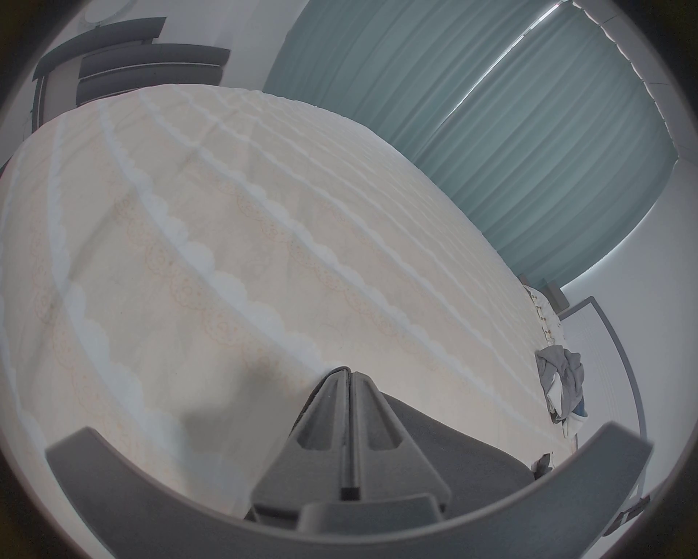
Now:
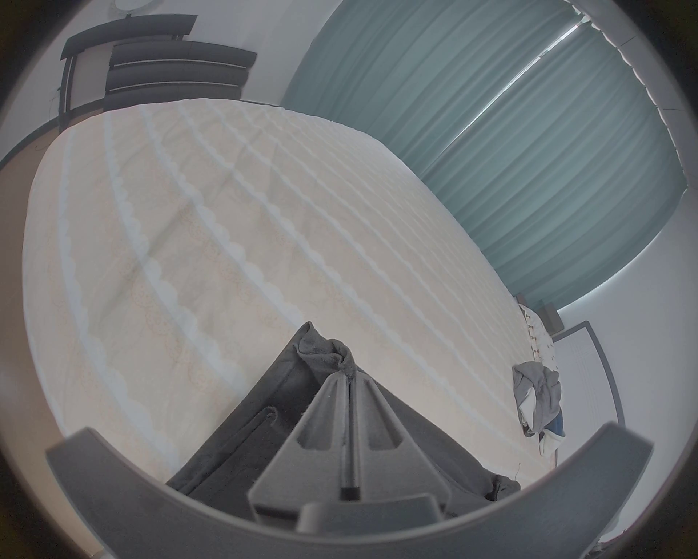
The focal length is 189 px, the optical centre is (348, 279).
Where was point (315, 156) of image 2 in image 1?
[304, 135]
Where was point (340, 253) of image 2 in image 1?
[355, 245]
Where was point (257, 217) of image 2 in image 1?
[231, 203]
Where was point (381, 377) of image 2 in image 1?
[434, 411]
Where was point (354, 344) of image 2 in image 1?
[398, 376]
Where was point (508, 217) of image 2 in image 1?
[505, 196]
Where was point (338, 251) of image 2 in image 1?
[351, 242]
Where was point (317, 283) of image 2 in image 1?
[333, 292]
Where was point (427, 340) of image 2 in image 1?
[469, 344]
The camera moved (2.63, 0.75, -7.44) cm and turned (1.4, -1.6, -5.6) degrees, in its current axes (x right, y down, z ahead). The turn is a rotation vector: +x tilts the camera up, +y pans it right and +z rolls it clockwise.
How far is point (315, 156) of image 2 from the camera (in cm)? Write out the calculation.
In image 1: (304, 135)
Lens distortion: too large to triangulate
Estimated depth ~ 39.1 cm
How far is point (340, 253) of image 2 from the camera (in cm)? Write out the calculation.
In image 1: (355, 245)
Lens distortion: small
Without the rotation = (355, 245) rotated by (-1.4, 1.6, 5.6) degrees = (363, 251)
Parallax in x = 363 - 340 = 23 px
Pixels from centre = 363 - 348 = 15 px
Depth = (focal length * move right - pixels from centre * move ahead) / parallax = (189 * 2.63 - 15 * (-7.44)) / 23 = (497.07 - (-111.6)) / 23 = 608.67 / 23 = 26.5 cm
